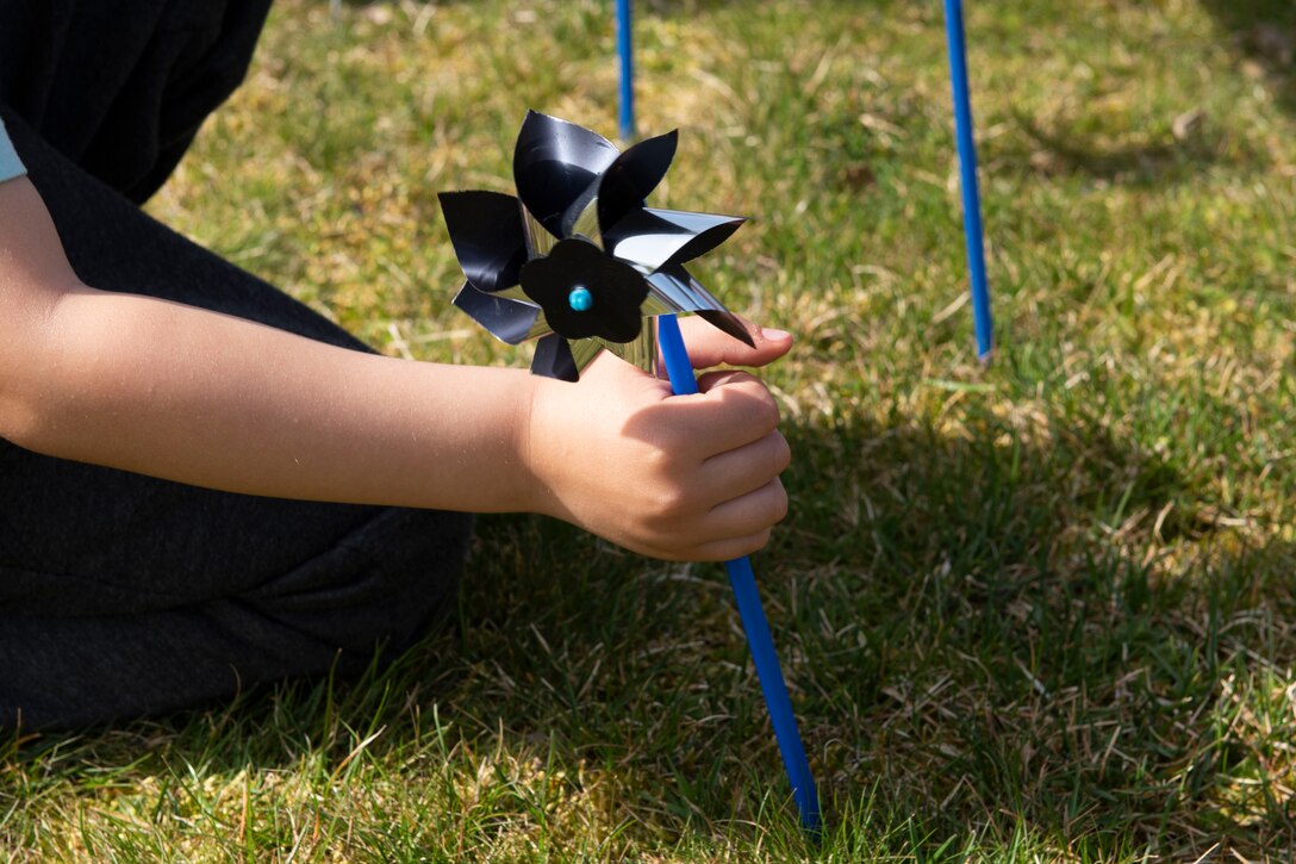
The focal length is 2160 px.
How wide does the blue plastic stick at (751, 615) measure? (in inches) 0.3in.
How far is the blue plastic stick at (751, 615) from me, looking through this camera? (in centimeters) 69.8cm.
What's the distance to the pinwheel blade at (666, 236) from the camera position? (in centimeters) 63.1cm.
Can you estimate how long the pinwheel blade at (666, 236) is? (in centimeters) 4.2cm.
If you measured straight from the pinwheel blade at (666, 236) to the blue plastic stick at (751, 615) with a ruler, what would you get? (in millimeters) 137mm.
